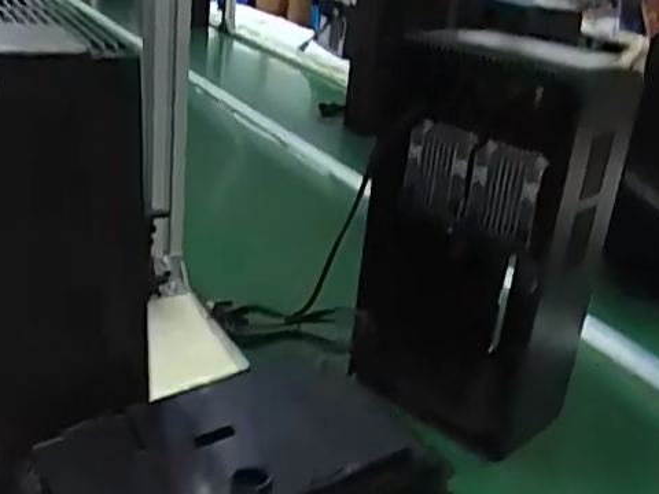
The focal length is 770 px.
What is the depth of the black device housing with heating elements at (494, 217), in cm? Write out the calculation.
Edge pixels: (532, 37), (434, 427)
True span: about 38.1 cm
Span in pixels = sqrt((532 - 434)^2 + (427 - 37)^2) = 402 px
Distance = focal length * true span / span in pixels = 770 * 38.1 / 402 = 73.0 cm
